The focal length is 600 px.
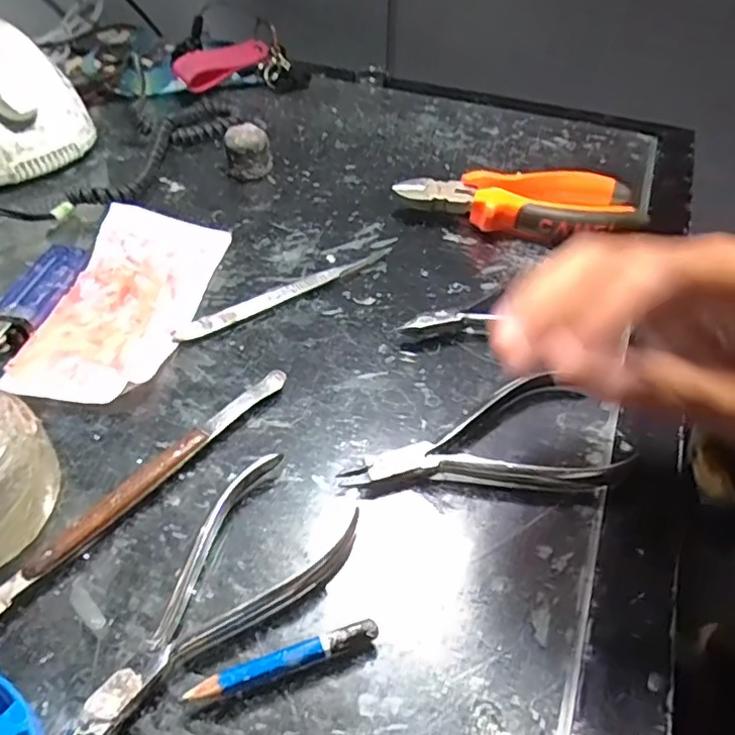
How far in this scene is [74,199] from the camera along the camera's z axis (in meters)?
0.380

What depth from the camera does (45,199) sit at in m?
0.415

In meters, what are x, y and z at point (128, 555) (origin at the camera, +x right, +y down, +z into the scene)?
(-0.093, 0.073, 0.232)

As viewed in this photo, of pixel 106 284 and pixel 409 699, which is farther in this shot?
pixel 106 284

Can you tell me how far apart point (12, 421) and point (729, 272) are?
0.837 feet

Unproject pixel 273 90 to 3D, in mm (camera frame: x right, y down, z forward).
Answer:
(-83, -245, 530)

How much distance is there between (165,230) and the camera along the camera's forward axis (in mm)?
367

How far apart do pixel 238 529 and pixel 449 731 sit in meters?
0.105

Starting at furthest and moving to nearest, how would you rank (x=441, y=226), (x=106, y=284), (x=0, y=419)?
(x=441, y=226), (x=106, y=284), (x=0, y=419)

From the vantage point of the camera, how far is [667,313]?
0.211m

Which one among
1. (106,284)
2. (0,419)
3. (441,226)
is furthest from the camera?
(441,226)

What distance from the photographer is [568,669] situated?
207 millimetres

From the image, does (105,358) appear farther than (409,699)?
Yes

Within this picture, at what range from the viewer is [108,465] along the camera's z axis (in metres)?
0.259

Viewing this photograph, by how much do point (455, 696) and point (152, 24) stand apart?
2.325 feet

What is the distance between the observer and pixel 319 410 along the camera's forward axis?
0.285 metres

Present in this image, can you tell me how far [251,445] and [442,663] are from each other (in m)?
0.120

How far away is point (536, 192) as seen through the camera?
38.9 centimetres

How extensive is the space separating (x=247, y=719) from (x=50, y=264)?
10.30 inches

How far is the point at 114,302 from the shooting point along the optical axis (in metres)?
0.328

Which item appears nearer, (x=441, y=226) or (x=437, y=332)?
(x=437, y=332)

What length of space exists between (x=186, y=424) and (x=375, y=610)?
12.1 cm

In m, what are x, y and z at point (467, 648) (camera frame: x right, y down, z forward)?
(0.035, 0.099, 0.212)
